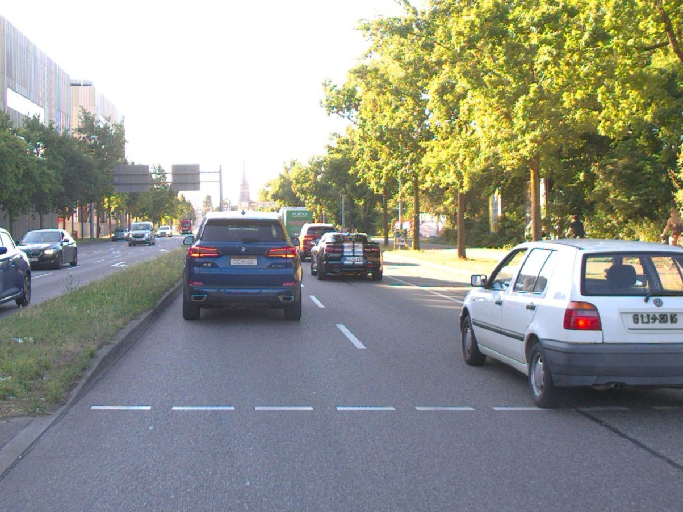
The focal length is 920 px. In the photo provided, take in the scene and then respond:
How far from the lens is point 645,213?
37141mm

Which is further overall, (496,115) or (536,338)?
(496,115)

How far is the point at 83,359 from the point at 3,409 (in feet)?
6.59

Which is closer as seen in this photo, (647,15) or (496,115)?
(647,15)

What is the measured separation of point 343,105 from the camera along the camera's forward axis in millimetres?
48683

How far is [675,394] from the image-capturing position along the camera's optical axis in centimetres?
757

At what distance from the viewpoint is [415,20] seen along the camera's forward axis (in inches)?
1079

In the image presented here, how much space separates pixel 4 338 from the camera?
33.0 ft

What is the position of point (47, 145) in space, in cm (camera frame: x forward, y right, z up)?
(7433, -2435, 879)

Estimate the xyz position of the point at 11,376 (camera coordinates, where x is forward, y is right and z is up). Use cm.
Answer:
(821, -301, -105)

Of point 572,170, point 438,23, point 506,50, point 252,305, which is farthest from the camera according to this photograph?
point 572,170

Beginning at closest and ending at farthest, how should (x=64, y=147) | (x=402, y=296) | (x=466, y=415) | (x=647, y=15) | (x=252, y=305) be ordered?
(x=466, y=415), (x=252, y=305), (x=647, y=15), (x=402, y=296), (x=64, y=147)

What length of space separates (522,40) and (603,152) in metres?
21.1

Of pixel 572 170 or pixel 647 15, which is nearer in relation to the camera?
pixel 647 15

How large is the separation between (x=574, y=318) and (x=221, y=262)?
24.0ft

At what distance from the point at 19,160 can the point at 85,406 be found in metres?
51.6

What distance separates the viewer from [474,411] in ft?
25.9

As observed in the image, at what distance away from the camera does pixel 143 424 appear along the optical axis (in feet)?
23.4

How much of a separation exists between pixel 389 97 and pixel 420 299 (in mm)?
22271

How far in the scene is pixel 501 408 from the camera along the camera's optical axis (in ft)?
26.4

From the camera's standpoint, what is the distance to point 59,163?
75330 mm

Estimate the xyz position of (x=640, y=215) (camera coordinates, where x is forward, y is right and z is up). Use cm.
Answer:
(3601, 1138, 147)

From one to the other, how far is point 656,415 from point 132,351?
6137mm
